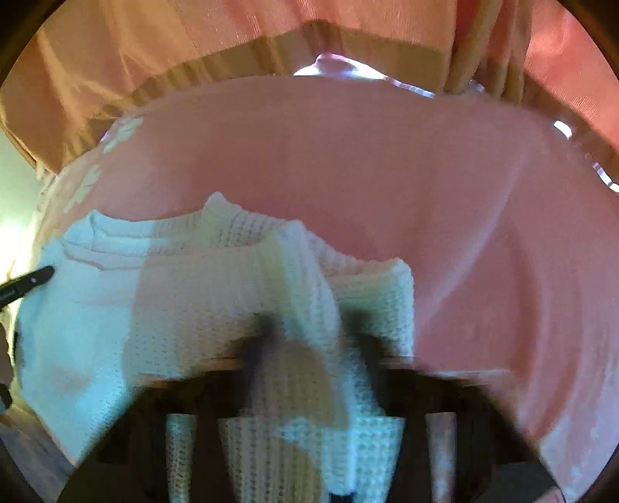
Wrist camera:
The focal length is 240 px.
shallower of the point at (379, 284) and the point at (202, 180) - the point at (379, 284)
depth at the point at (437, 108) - 218 mm
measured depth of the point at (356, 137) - 205 mm
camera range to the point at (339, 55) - 274 mm
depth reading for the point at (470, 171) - 171 mm
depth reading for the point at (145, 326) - 130 mm
